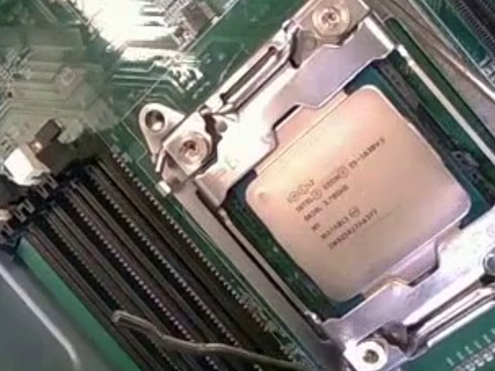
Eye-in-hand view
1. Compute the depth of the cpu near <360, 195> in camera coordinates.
~6 in
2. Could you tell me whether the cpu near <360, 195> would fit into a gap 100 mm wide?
Yes
